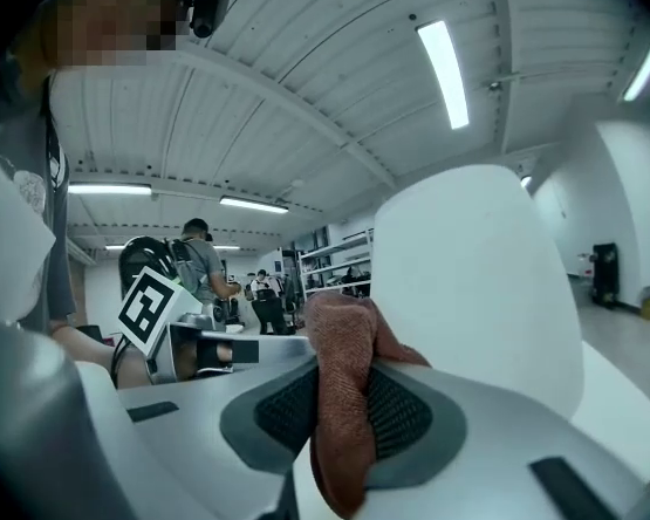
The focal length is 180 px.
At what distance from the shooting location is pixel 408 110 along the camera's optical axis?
1.55 meters

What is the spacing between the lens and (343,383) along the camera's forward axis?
0.249ft

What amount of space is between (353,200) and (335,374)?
159.74 inches

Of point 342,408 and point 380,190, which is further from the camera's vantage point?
point 380,190

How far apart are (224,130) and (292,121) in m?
0.79

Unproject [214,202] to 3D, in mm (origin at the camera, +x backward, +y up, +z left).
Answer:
(-3076, 1110, 2101)

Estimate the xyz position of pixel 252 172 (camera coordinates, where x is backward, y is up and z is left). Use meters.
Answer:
(-2.562, 1.357, 1.144)

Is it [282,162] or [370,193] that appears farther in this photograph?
[370,193]

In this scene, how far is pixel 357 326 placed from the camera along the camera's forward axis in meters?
0.08

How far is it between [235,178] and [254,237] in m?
2.42

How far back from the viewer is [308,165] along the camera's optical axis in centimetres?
261.7

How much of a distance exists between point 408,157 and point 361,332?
3.26m

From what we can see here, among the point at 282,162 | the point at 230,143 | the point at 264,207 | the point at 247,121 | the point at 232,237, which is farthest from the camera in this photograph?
the point at 232,237

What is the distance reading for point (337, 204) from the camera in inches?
161.18

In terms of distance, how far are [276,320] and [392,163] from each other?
10.385 feet

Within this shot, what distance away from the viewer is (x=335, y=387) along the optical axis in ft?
0.25

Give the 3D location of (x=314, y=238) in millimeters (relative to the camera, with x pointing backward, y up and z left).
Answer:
(-5862, 720, 353)

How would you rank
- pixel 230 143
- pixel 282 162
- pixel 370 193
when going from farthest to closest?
1. pixel 370 193
2. pixel 282 162
3. pixel 230 143

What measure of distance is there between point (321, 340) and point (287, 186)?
3405 mm

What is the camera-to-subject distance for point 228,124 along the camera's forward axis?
5.317 feet

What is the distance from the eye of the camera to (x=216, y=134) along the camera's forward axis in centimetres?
169.5

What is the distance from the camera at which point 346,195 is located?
3684 millimetres

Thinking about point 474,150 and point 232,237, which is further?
point 232,237
